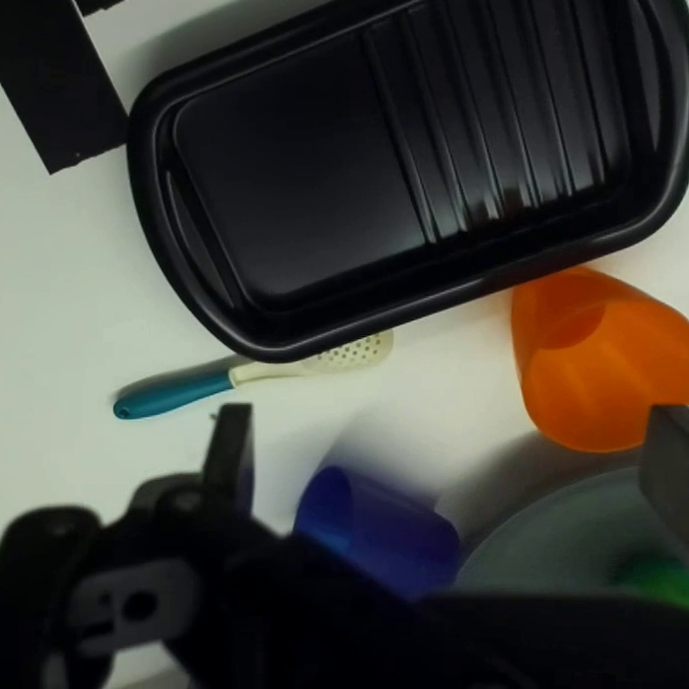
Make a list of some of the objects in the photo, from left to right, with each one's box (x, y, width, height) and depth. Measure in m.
- slotted spoon: [113, 331, 280, 89], 0.391 m
- blue cup: [294, 467, 168, 132], 0.390 m

